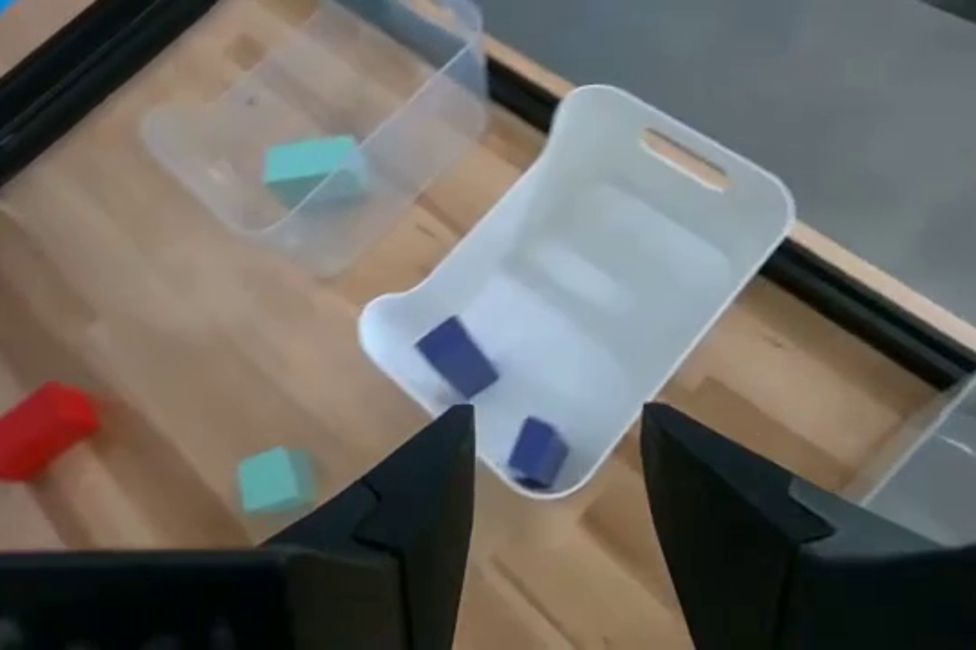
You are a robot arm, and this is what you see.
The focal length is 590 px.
Confirm or deny: the teal cube at (275, 475) is wider than 0.021 m.
Yes.
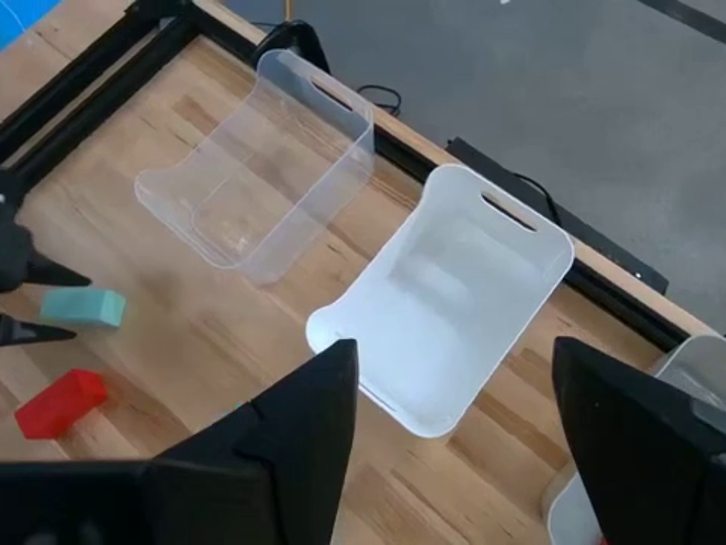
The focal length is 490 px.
Confirm or deny: the red block at (74, 394) is wider than 0.07 m.
No.
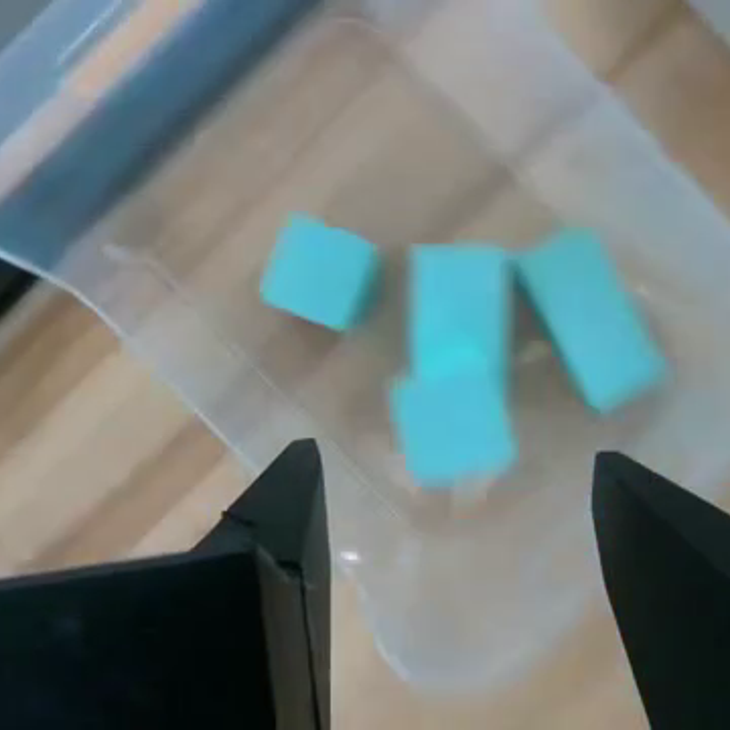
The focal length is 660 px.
Confirm or deny: the teal block at (321, 270) is wider than 0.07 m.
No.
